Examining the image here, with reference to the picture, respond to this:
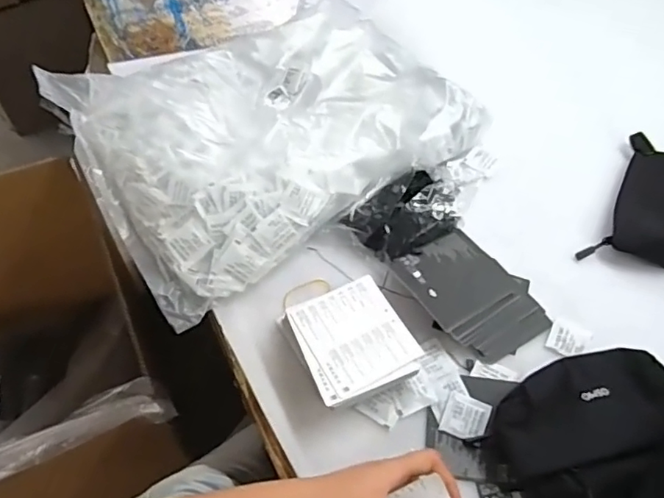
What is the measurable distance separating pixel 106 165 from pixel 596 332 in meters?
0.561

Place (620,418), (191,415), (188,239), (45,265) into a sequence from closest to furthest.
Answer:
(620,418), (188,239), (45,265), (191,415)

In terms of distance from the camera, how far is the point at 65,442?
0.651m

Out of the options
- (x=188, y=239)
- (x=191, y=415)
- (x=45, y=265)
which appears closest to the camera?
(x=188, y=239)

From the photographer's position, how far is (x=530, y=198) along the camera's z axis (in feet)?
2.238

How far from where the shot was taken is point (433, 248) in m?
0.602

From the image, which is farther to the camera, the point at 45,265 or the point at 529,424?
the point at 45,265

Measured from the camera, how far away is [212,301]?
0.582 m

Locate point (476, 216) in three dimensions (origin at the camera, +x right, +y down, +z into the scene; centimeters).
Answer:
(17.4, -3.9, 65.7)

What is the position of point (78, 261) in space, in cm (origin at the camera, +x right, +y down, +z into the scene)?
(-45.4, 2.3, 100.9)

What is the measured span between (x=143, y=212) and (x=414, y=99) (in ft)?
1.151

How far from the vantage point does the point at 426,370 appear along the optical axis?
540 mm

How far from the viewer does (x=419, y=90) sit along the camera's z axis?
70.5 cm

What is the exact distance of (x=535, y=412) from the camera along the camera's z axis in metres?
0.478

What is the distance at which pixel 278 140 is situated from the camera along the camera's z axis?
61.6 cm

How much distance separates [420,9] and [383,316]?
0.630 metres

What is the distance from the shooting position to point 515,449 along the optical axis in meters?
0.483

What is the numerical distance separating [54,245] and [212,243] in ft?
1.732

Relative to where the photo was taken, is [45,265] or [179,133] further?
[45,265]

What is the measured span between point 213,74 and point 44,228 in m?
0.449

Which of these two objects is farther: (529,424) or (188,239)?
(188,239)

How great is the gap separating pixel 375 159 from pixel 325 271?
14.1cm

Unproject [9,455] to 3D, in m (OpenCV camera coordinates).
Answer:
(-0.370, 0.238, 0.649)
